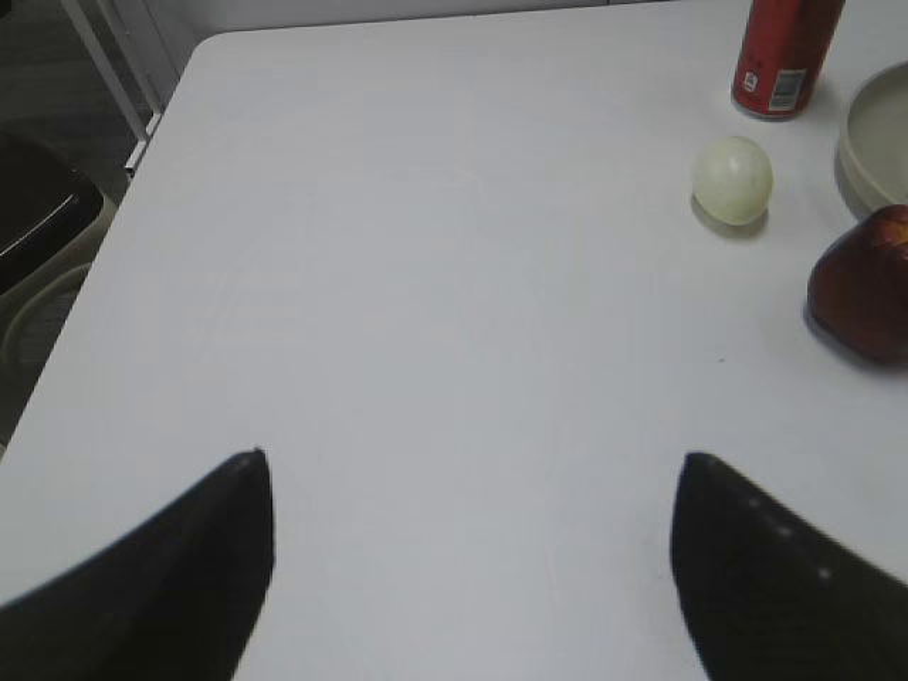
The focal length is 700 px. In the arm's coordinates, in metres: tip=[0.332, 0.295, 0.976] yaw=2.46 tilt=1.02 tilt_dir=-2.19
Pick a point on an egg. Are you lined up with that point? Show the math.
Egg: at (732, 170)
Spot straight below the gripper: below the image
Gap right in the image ≈ 0.140 m
Gap up in the image ≈ 0.267 m
Image right, in the arm's axes = (cos(yaw), sin(yaw)) = (cos(2.46), sin(2.46)) = (-0.777, 0.630)
Image up, in the arm's axes = (-sin(yaw), cos(yaw)) = (-0.630, -0.777)
Move = gap right × image right + gap up × image up = 0.140 × (-0.777, 0.630) + 0.267 × (-0.630, -0.777) = (-0.277, -0.119) m
Goal = tip + move = (0.332, 0.295) + (-0.277, -0.119) = (0.055, 0.176) m
Distance to move = √((-0.277)² + (-0.119)²) = 0.301 m
Lined up (within 0.02 m)? 0.301 ≥ 0.02, so no
